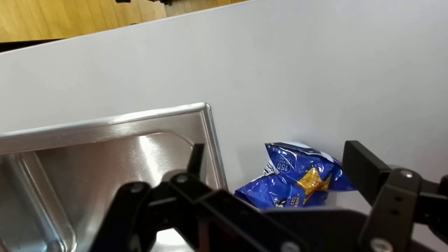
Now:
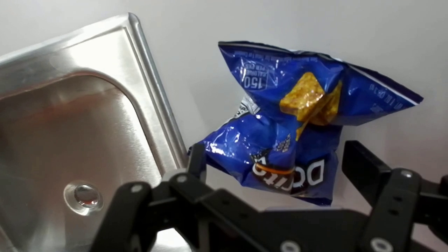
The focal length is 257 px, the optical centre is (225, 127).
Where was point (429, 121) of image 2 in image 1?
hidden
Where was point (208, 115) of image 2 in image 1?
[245, 166]
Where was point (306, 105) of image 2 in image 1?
[311, 186]
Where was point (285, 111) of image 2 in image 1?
[299, 186]
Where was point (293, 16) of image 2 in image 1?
[309, 116]
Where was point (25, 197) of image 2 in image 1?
[94, 195]
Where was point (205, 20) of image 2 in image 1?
[252, 111]
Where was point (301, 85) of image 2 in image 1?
[309, 175]
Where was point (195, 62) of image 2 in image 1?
[241, 134]
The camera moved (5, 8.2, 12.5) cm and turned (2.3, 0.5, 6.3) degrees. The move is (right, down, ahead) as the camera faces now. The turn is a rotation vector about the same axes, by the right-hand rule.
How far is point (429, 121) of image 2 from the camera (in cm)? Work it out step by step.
In image 1: hidden, so can't triangulate
Depth by eye ~ 23.9 cm
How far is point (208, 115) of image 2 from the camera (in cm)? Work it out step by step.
In image 1: (245, 166)
Lens distortion: small
Corrected for the turn = (245, 166) rotated by (-2.3, -0.5, -6.3) degrees = (248, 174)
Disparity in y = 174 - 115 = 59 px
Pixels from centre = 174 - 127 = 47 px
Depth = (focal length * move down - pixels from centre * move ahead) / disparity = (257 * 8.2 - 47 * 12.5) / 59 = (2107.4 - 587.5) / 59 = 1519.9 / 59 = 25.8 cm
